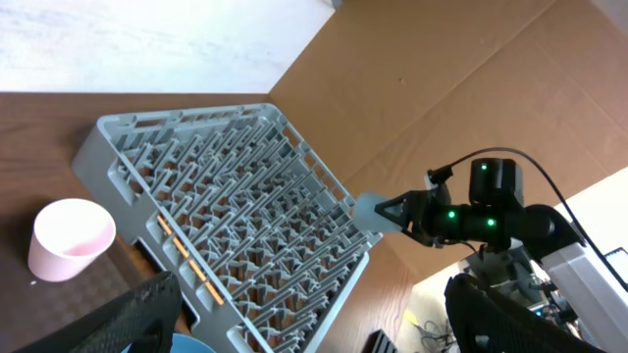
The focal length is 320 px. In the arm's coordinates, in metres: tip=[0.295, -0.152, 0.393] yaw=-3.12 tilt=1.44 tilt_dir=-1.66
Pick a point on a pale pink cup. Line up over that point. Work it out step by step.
Pale pink cup: pixel (75, 226)
Where the gripper would land: below the picture
Offset right in the picture ≈ -0.099 m
Offset up in the picture ≈ 0.218 m
Picture right, in the arm's axes = (cos(yaw), sin(yaw)) = (cos(-3.12), sin(-3.12)) = (-1.000, -0.022)
Picture up, in the arm's axes = (-sin(yaw), cos(yaw)) = (0.022, -1.000)
Move = offset right · picture right + offset up · picture up = -0.099 · (-1.000, -0.022) + 0.218 · (0.022, -1.000) = (0.104, -0.216) m
Target = tip + move = (0.295, -0.152) + (0.104, -0.216) = (0.399, -0.368) m
Length of the move = √(0.104² + (-0.216)²) = 0.240 m
Lined up before moving (within 0.02 m)? 0.240 ≥ 0.02, so no
